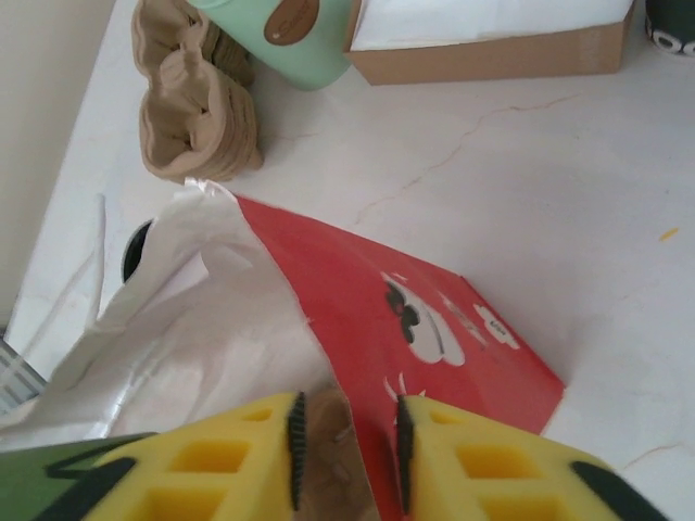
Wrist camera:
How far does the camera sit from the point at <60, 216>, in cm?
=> 65 centimeters
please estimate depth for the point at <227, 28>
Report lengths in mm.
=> 362 millimeters
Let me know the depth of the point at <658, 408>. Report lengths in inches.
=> 11 inches
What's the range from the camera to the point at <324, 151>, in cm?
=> 42 centimeters
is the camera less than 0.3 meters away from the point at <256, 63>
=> no
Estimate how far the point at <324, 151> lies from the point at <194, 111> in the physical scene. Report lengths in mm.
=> 142 millimeters
